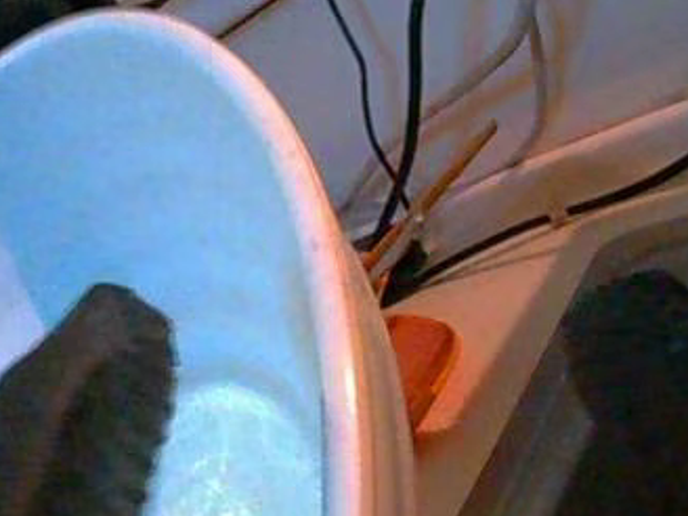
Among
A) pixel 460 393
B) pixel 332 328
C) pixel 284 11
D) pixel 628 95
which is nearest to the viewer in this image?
pixel 332 328

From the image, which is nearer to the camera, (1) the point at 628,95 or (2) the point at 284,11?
(1) the point at 628,95

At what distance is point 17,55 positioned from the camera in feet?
0.485

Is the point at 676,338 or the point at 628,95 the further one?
the point at 628,95

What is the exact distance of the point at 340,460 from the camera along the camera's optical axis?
7.3cm

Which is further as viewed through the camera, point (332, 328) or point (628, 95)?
point (628, 95)

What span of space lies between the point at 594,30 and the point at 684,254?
0.436 ft

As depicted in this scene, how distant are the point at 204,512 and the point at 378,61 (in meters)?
0.372

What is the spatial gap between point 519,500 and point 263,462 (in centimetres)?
16.7

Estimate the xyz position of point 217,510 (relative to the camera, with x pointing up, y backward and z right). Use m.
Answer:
(-0.047, -0.157, -0.024)

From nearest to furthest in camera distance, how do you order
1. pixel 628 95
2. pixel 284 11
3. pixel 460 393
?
pixel 460 393 → pixel 628 95 → pixel 284 11

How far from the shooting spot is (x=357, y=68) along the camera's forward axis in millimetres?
501

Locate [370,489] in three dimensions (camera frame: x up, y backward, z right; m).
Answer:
(-0.020, -0.073, 0.002)

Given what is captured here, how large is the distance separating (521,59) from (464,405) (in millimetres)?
199

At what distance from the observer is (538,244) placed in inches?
18.67

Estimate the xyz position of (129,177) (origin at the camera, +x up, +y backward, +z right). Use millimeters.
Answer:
(15, -155, -40)

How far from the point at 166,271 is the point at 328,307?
9.3cm

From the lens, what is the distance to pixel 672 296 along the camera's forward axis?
0.093 metres

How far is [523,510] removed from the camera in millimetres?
287

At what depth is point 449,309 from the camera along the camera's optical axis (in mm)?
466

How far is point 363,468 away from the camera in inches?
2.87

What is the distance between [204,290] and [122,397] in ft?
0.256

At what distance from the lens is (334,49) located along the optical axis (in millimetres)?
504
